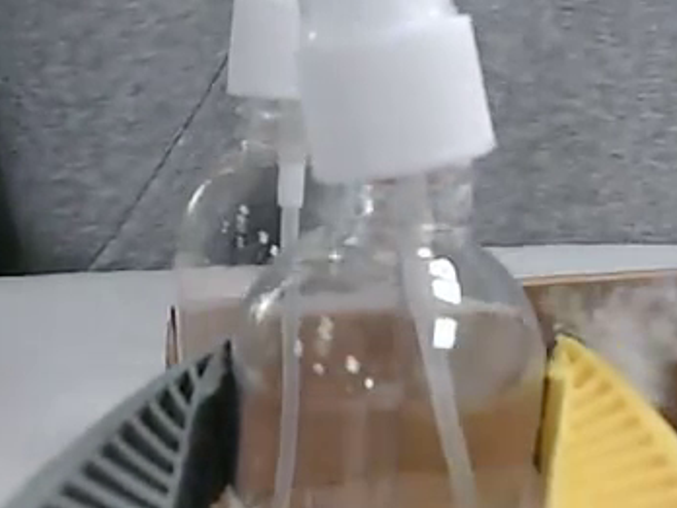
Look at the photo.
the capped spray bottle at (366,294) distance from viewpoint:
0.109 meters.
measured distance the capped spray bottle at (366,294) to the point at (187,131):
0.202 meters.
distance between the point at (353,411) and the point at (178,131):
0.203 meters.
more distant: the point at (43,390) or the point at (353,411):
The point at (43,390).
the point at (187,131) range from camera:
0.298 meters.
